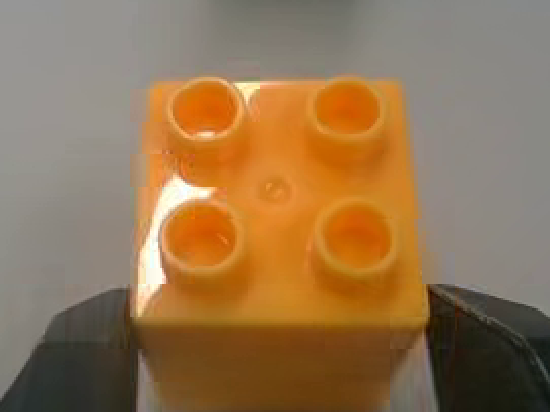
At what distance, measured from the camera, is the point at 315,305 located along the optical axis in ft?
0.28

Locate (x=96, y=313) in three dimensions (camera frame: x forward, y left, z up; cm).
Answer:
(8.8, 2.0, -1.2)

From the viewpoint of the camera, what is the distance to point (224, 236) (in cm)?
8.9

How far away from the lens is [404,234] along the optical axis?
91 mm

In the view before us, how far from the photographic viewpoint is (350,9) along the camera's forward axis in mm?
150

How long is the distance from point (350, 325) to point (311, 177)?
0.02 m

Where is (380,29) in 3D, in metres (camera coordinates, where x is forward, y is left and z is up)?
(0.147, -0.018, 0.031)

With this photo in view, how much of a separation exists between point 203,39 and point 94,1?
24 millimetres

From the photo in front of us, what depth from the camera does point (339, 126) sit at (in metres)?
0.10

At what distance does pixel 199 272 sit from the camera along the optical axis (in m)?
0.08

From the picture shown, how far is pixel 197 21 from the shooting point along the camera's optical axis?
0.491 feet

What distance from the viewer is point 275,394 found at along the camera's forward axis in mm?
105

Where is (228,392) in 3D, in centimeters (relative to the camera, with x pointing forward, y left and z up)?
(10.4, 0.6, -2.5)

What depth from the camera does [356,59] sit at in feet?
0.47
